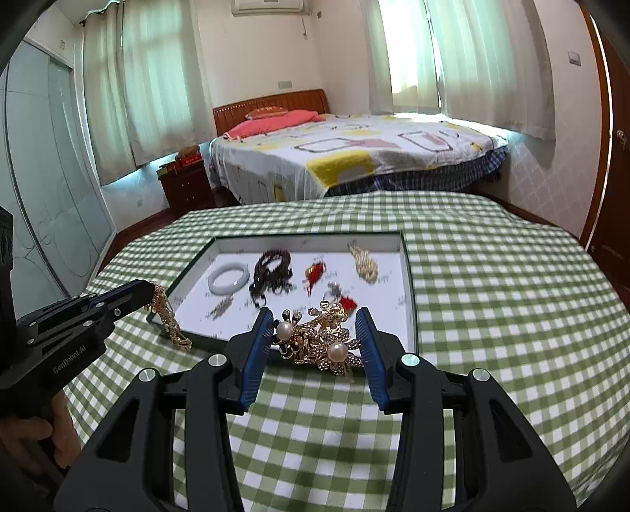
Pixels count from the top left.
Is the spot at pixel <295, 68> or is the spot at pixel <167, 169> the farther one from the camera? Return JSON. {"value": "spot at pixel <295, 68>"}
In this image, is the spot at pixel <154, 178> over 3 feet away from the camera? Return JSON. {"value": true}
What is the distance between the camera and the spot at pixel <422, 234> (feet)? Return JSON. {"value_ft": 1.3}
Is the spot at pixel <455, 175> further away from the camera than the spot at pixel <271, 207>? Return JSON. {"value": true}
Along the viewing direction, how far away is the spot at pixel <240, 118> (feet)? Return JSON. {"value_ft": 7.3}
